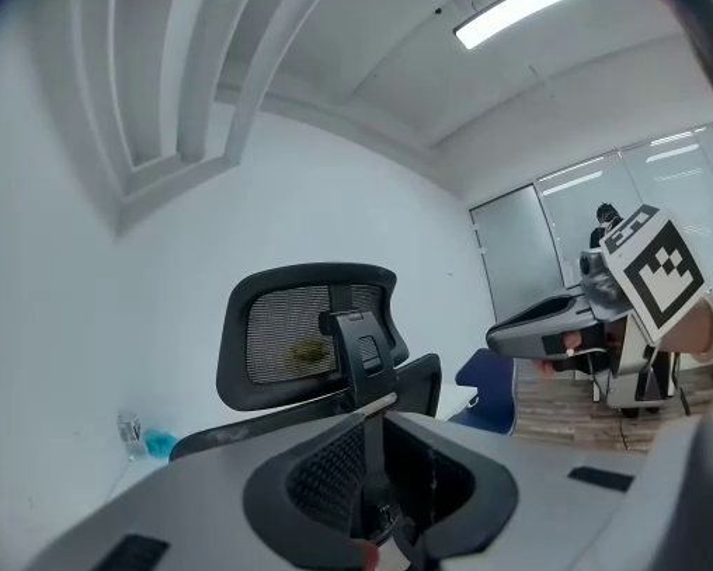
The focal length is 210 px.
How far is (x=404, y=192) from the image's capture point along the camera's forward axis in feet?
5.786

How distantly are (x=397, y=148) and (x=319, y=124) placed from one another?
3.003 feet

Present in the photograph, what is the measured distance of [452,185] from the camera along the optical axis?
2.453 m

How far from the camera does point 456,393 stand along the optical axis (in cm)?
69.1

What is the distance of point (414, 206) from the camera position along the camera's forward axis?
1.785 meters

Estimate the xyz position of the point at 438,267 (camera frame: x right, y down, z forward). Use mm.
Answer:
(711, -165, 1759)

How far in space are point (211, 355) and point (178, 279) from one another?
12.43 inches

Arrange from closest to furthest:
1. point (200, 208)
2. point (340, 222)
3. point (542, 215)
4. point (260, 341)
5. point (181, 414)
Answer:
1. point (260, 341)
2. point (181, 414)
3. point (200, 208)
4. point (340, 222)
5. point (542, 215)

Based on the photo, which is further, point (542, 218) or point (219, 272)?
point (542, 218)

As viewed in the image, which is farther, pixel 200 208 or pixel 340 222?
pixel 340 222

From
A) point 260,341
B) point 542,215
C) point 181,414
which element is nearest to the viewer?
point 260,341

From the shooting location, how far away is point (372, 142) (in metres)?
1.722

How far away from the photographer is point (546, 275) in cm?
183.2

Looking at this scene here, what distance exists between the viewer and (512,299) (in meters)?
2.109

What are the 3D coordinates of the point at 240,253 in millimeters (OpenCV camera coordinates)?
(-502, -145, 860)

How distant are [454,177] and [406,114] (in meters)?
0.984

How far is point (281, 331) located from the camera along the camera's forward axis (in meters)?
0.268

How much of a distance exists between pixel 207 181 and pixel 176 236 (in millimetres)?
304

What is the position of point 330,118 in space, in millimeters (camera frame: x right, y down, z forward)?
(-220, -1360, 1488)

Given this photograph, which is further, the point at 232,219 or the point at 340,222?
the point at 340,222

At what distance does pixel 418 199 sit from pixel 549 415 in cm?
228.0

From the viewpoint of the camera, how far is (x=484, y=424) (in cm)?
76.9

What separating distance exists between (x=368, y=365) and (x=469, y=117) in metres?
2.997
